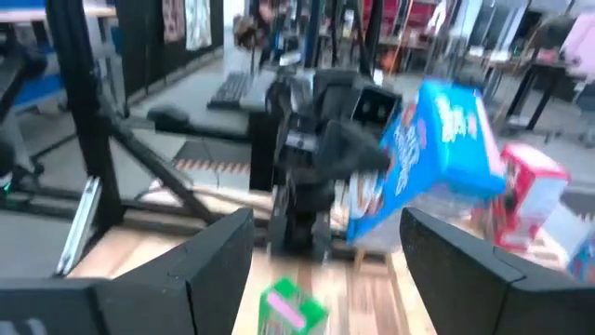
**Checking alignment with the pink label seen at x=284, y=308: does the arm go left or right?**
Easy: left.

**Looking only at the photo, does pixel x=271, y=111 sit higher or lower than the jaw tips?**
In the photo, pixel x=271, y=111 appears higher than the jaw tips.

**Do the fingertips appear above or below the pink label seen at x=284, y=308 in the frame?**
The fingertips appear above the pink label seen at x=284, y=308 in the frame.

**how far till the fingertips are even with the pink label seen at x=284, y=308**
It's 6.7 inches.

